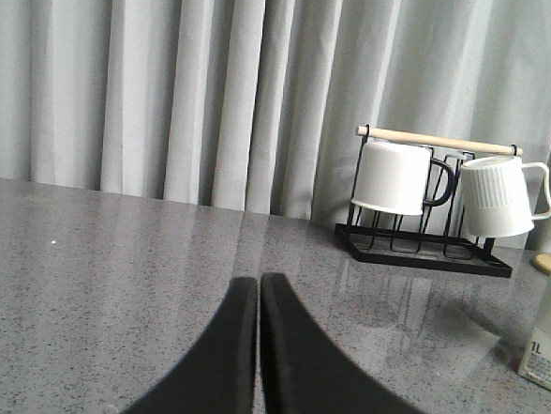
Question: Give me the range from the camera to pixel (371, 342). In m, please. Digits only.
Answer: 0.431

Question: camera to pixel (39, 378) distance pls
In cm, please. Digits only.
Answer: 31.3

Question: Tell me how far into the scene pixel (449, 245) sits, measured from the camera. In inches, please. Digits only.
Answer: 29.7

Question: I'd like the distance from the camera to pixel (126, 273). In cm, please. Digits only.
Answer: 48.6

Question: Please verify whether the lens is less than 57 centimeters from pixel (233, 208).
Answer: No.

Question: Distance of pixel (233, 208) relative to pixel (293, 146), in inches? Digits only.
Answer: 5.9

